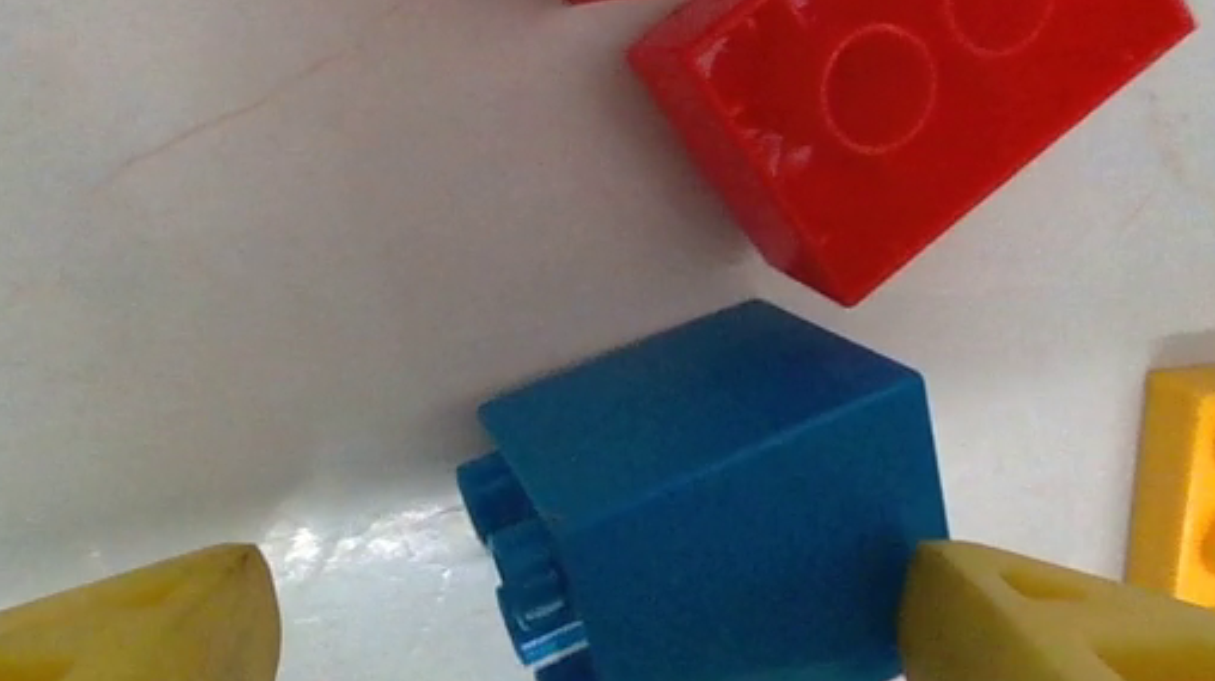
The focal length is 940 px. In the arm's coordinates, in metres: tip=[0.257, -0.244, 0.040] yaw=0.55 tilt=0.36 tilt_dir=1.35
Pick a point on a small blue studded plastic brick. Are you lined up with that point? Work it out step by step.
Small blue studded plastic brick: at (728, 567)
Going straight down, the gripper lands at: (588, 592)
Error right in the picture ≈ 0.011 m
Error up in the picture ≈ 0.006 m
Picture right, in the arm's axes = (cos(yaw), sin(yaw)) = (cos(0.55), sin(0.55)) = (0.853, 0.523)
Picture up, in the arm's axes = (-sin(yaw), cos(yaw)) = (-0.523, 0.853)
Move = error right × picture right + error up × picture up = 0.011 × (0.853, 0.523) + 0.006 × (-0.523, 0.853) = (0.006, 0.011) m
Target = tip + move = (0.257, -0.244) + (0.006, 0.011) = (0.263, -0.233) m
Length of the move = √(0.006² + 0.011²) = 0.013 m
Lined up (within 0.02 m)? 0.013 < 0.02, so yes
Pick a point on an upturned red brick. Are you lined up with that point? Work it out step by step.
Upturned red brick: at (919, 29)
Going straight down, the gripper lands at: (588, 592)
Error right in the picture ≈ 0.035 m
Error up in the picture ≈ 0.055 m
Picture right, in the arm's axes = (cos(yaw), sin(yaw)) = (cos(0.55), sin(0.55)) = (0.853, 0.523)
Picture up, in the arm's axes = (-sin(yaw), cos(yaw)) = (-0.523, 0.853)
Move = error right × picture right + error up × picture up = 0.035 × (0.853, 0.523) + 0.055 × (-0.523, 0.853) = (0.001, 0.065) m
Target = tip + move = (0.257, -0.244) + (0.001, 0.065) = (0.258, -0.179) m
Length of the move = √(0.001² + 0.065²) = 0.065 m
Lined up (within 0.02 m)? 0.065 ≥ 0.02, so no
